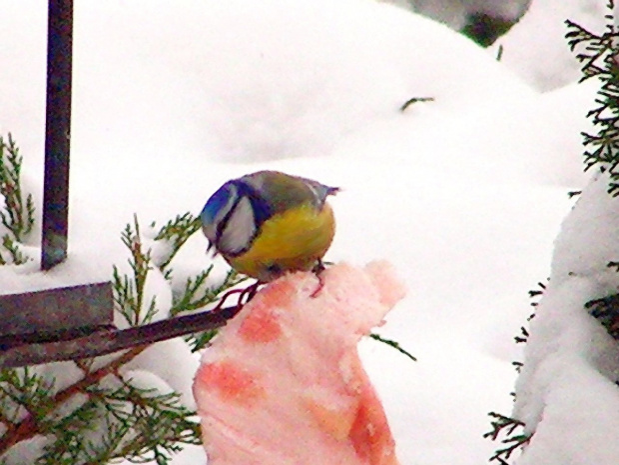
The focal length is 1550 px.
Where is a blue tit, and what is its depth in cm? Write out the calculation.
Location: (270, 223)
Edges: (202, 224), (334, 222)
Size in pixels = √((334 − 202)² + (224 − 222)²) = 132 px
Real size ≈ 6.3 cm
Depth = focal length × real size / size in pixels = 1550 × 6.3 / 132 = 74.0 cm
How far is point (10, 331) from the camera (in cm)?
60.8
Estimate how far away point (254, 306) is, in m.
0.606
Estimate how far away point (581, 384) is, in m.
0.613
